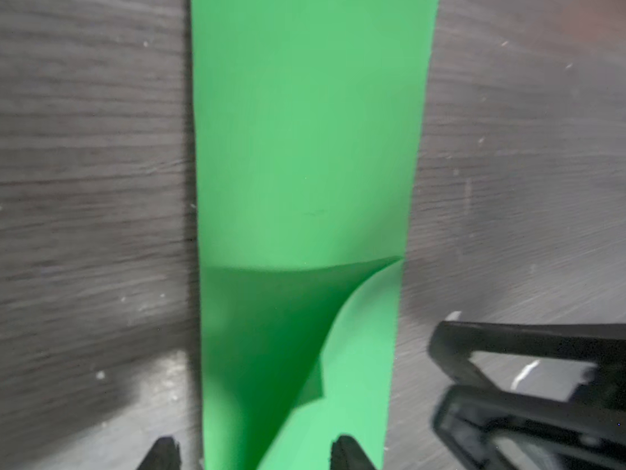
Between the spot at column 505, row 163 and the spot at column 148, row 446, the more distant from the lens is the spot at column 505, row 163.
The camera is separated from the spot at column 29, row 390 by 82 mm.
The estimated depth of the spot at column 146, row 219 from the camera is 95 mm.
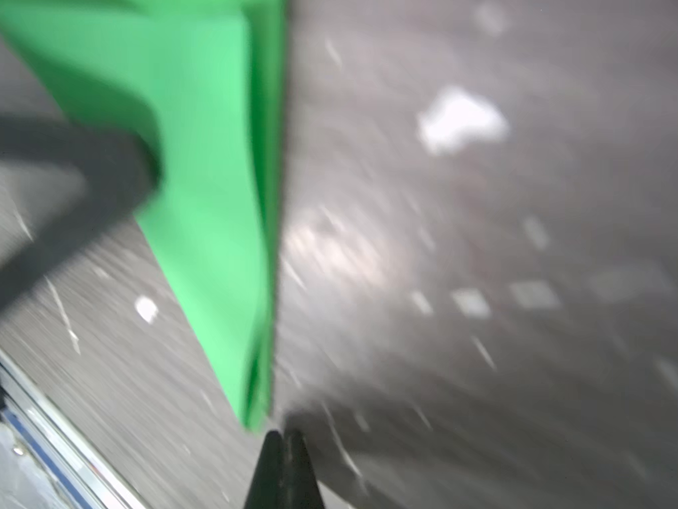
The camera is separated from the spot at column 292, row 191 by 70 mm.
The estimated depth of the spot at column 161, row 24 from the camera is 64 mm.
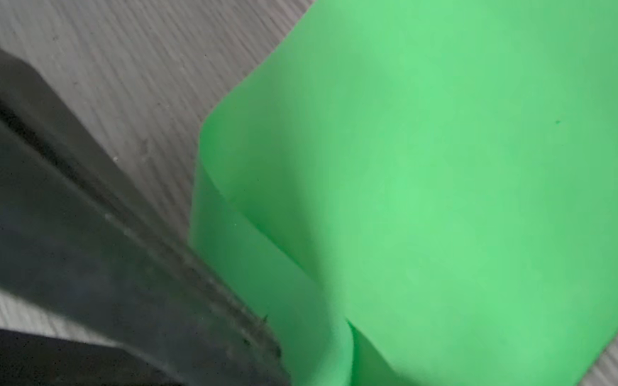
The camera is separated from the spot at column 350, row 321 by 104 mm.
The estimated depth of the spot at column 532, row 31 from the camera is 100 mm.
